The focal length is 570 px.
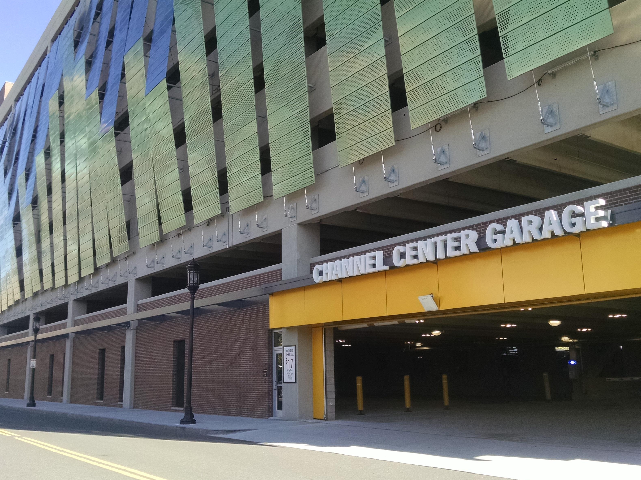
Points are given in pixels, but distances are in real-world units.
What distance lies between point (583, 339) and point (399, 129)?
17924 millimetres

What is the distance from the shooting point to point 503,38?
12.8 m

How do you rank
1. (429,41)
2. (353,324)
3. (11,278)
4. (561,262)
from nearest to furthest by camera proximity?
(561,262), (429,41), (353,324), (11,278)

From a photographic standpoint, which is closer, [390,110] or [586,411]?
[390,110]

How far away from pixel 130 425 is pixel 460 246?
14.2 meters

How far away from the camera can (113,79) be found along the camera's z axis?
32.7 meters

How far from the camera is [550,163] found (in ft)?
48.9

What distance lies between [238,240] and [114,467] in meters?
12.5

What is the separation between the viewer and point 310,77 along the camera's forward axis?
64.0 feet

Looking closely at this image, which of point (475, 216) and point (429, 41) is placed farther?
point (475, 216)

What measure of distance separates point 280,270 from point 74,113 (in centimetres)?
2514

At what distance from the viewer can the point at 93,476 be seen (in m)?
9.56

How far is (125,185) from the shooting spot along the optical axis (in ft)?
105

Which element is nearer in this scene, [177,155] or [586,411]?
[586,411]

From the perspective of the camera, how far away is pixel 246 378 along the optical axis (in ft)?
68.7

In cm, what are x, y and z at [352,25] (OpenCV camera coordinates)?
(96, -643, 1695)

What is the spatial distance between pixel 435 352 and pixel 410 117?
24513 mm

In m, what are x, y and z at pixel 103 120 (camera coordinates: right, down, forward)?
(-12.64, -7.01, 33.06)

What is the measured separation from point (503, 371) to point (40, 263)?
35.4 m

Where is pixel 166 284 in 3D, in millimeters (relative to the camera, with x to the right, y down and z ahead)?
(-9755, 2818, 35835)

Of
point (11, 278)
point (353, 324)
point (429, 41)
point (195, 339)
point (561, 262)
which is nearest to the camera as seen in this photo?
point (561, 262)

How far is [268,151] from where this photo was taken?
23.2 m

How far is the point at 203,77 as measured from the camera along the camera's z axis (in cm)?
2373
